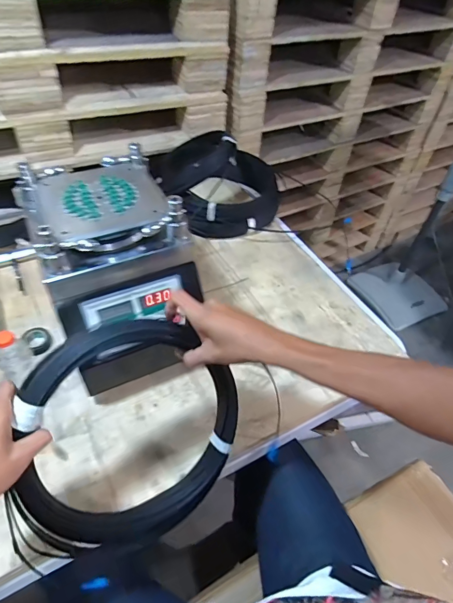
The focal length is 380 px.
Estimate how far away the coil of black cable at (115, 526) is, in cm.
50.1
